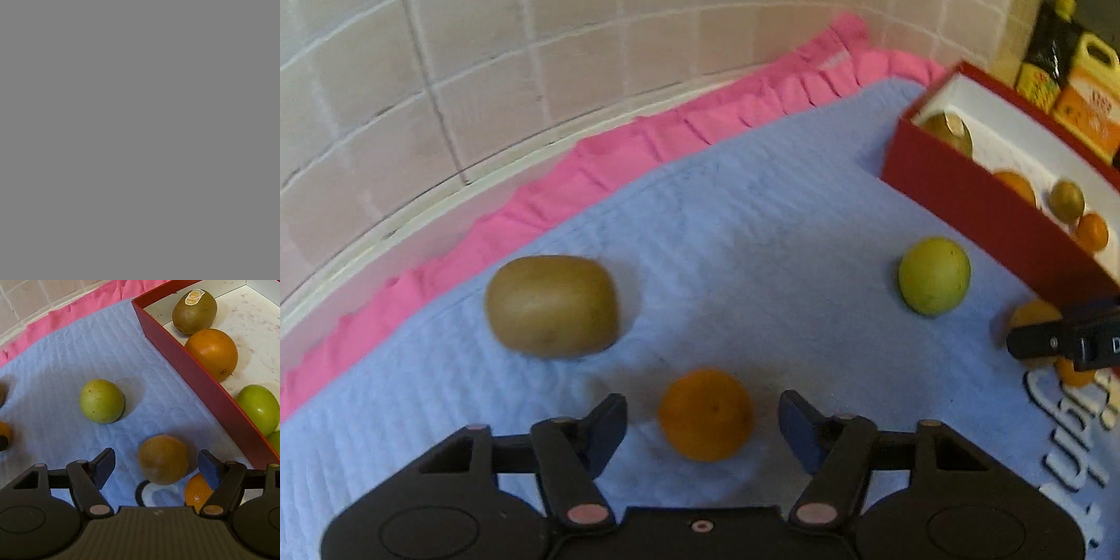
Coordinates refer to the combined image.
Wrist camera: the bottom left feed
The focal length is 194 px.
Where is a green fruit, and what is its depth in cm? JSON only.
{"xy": [101, 401], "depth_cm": 17.8}
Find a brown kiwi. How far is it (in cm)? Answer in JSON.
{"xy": [163, 459], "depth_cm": 14.9}
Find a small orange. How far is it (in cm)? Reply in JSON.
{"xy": [195, 490], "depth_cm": 14.1}
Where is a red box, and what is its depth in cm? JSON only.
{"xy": [208, 378], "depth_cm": 15.1}
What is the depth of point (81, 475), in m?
0.077
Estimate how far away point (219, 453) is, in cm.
17.9
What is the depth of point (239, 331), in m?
0.238
